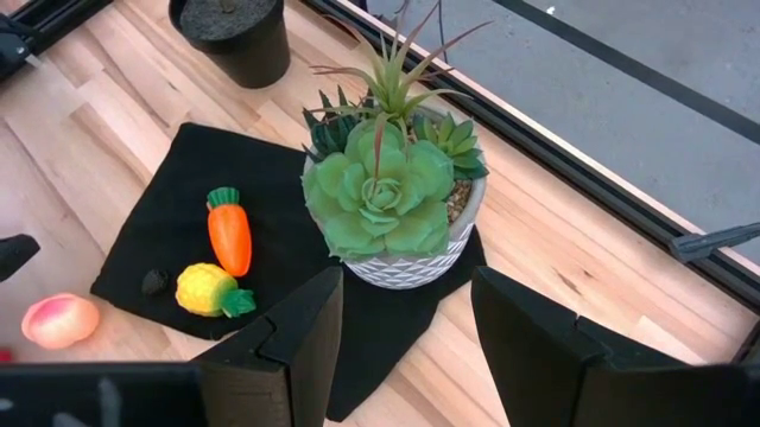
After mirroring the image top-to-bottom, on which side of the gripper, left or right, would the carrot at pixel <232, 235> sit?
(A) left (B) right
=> A
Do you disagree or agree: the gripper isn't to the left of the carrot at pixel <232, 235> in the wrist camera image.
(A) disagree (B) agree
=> B
